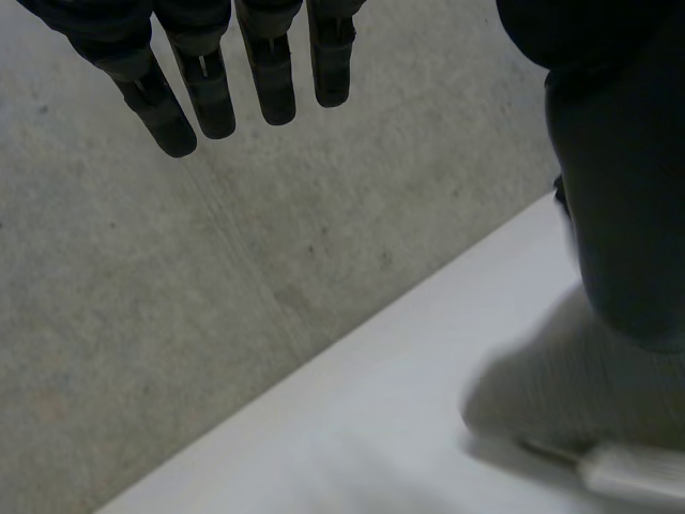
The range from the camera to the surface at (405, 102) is 77.2 cm.
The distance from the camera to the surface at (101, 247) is 56.0 cm.
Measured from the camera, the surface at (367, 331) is 65.6 cm away.
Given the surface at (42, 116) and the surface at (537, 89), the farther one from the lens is the surface at (537, 89).
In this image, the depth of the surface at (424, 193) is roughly 77.6 cm.
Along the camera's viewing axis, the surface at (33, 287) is 52.6 cm out.
